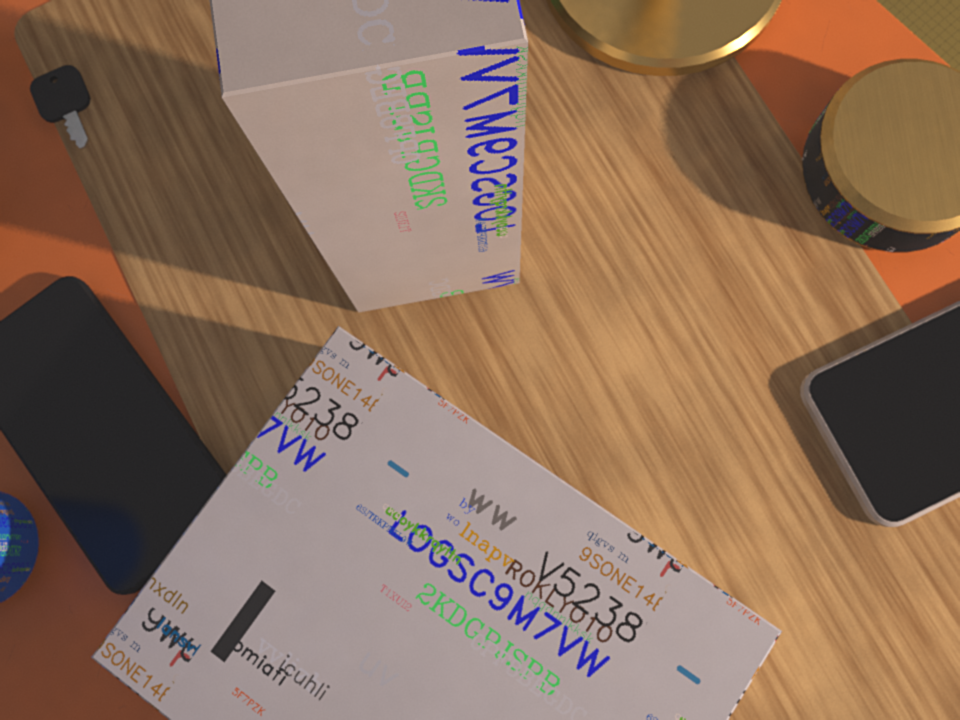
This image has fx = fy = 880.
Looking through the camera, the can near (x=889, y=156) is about 0.393 metres away.
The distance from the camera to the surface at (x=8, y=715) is 0.390 metres.
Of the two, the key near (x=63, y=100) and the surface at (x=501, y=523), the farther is the key near (x=63, y=100).
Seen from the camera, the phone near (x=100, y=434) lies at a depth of 0.406 metres.
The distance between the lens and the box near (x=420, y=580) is 0.339 metres.
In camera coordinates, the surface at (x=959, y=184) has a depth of 0.390 metres.
